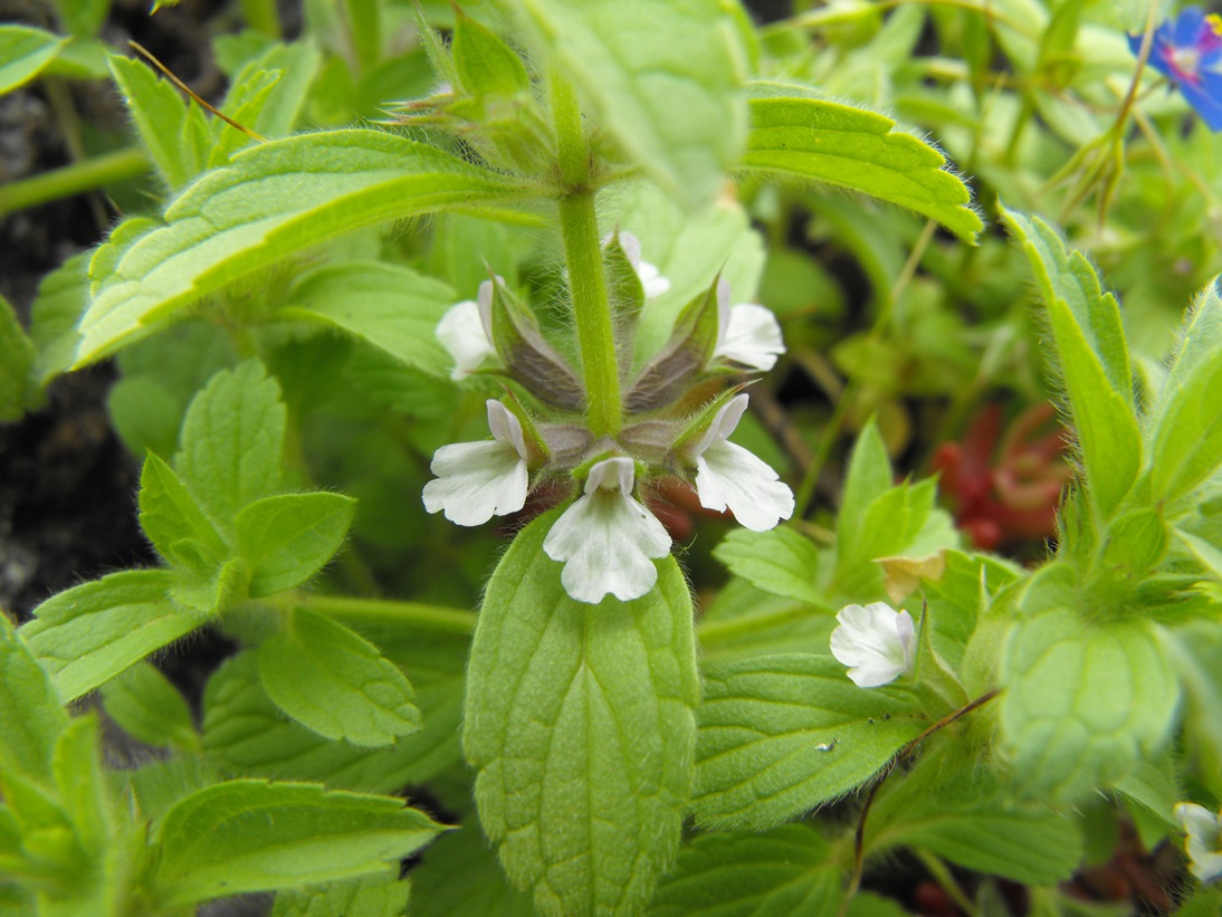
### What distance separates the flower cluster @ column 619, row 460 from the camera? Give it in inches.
Roughly 2.2 in.

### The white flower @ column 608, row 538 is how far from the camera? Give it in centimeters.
5.5 cm, roughly.

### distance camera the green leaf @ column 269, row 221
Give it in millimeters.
It's roughly 49 mm from the lens.

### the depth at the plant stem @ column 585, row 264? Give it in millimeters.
Roughly 56 mm from the viewpoint.

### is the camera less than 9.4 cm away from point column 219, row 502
Yes

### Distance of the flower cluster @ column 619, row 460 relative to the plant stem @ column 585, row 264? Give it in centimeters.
Roughly 0.8 cm in a straight line.

